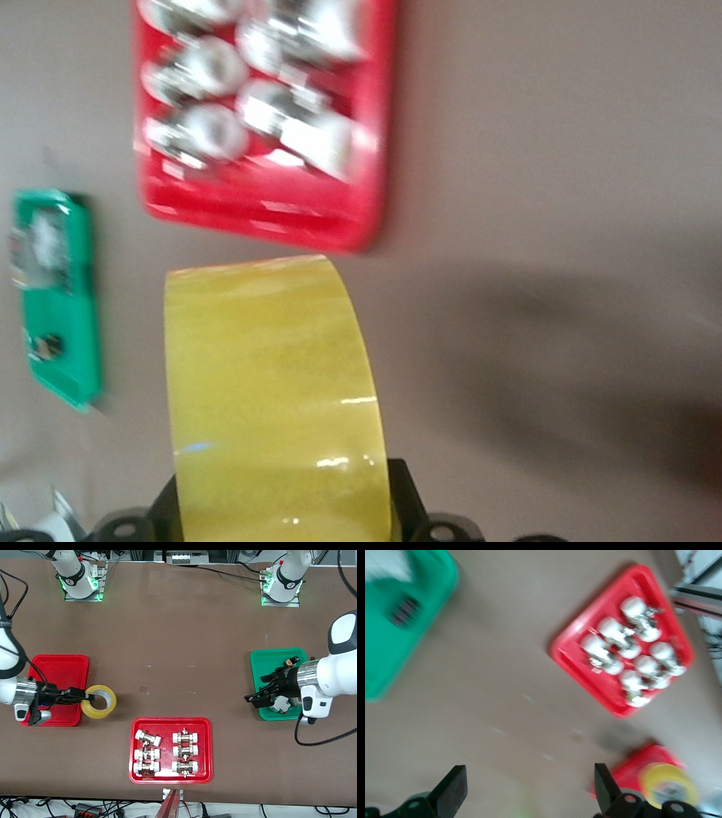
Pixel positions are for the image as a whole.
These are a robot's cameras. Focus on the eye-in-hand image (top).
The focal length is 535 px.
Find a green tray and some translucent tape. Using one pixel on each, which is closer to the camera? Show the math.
Green tray: pixel (77, 356), depth ≈ 80.1 cm
Translucent tape: pixel (275, 412), depth ≈ 11.7 cm
Depths: 11.7 < 80.1
Closer: translucent tape
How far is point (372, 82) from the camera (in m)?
0.337
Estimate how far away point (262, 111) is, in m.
0.394
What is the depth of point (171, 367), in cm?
11.9
